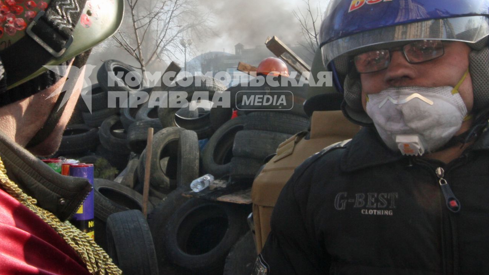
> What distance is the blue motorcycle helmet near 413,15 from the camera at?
Depth: 77.7cm.
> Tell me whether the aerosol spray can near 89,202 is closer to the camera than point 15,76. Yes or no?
No.
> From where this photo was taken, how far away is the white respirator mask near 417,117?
Somewhere near 73.4cm.
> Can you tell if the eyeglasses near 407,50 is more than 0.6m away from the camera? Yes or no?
Yes.
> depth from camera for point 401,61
Approximately 77.5cm.
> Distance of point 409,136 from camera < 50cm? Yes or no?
No.
